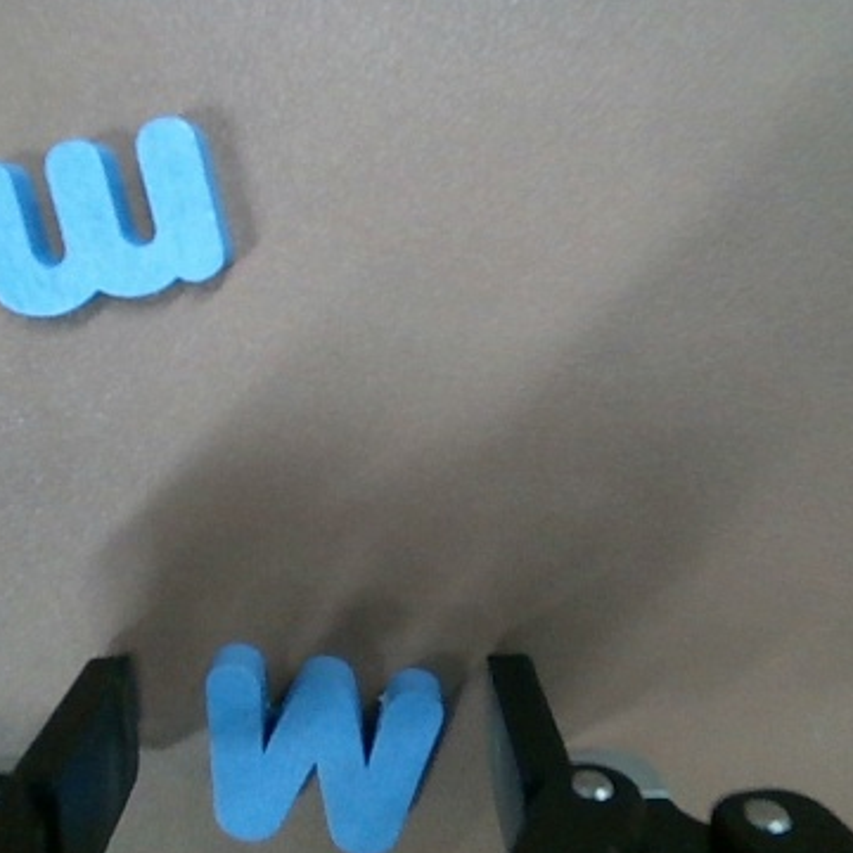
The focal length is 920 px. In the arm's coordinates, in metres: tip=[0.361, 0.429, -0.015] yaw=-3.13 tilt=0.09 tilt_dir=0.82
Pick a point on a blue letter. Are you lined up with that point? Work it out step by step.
Blue letter: pixel (266, 757)
Spot straight below the gripper: (309, 690)
Error right in the picture ≈ -0.005 m
Error up in the picture ≈ -0.004 m
Picture right, in the arm's axes = (cos(yaw), sin(yaw)) = (cos(-3.13), sin(-3.13)) = (-1.000, -0.012)
Picture up, in the arm's axes = (-sin(yaw), cos(yaw)) = (0.012, -1.000)
Move = error right × picture right + error up × picture up = -0.005 × (-1.000, -0.012) + (-0.004) × (0.012, -1.000) = (0.005, 0.004) m
Goal = tip + move = (0.361, 0.429) + (0.005, 0.004) = (0.366, 0.433) m
Length of the move = √(0.005² + 0.004²) = 0.006 m
Lined up (within 0.02 m)? 0.006 < 0.02, so yes
